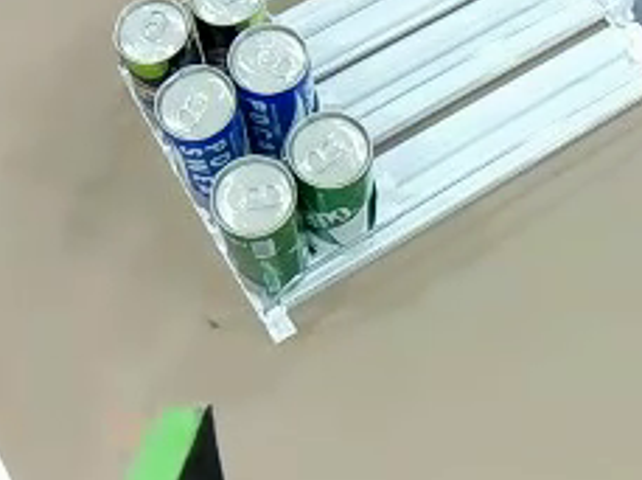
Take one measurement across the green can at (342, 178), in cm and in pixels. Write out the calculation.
Real span ≈ 4.7 cm
Endpoints: (295, 178), (374, 178)
Span in pixels = 374 − 295 = 79 px
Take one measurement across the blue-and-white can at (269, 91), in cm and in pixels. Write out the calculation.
Real span ≈ 4.6 cm
Endpoints: (239, 100), (309, 80)
Span in pixels = √((309 − 239)² + (100 − 80)²) = 73 px
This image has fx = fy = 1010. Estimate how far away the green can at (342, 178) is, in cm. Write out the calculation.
Depth = focal length × real span / span in pixels = 1010 × 4.7 / 79 = 60.1 cm
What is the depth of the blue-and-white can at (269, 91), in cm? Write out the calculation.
Depth = focal length × real span / span in pixels = 1010 × 4.6 / 73 = 63.6 cm
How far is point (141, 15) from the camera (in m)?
0.650
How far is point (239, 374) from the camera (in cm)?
68.5
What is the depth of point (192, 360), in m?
0.686
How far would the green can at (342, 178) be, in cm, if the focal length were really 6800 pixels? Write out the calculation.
Depth = focal length × real span / span in pixels = 6800 × 4.7 / 79 = 404.6 cm
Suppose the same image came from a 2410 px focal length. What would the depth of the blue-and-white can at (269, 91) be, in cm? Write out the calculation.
Depth = focal length × real span / span in pixels = 2410 × 4.6 / 73 = 151.9 cm
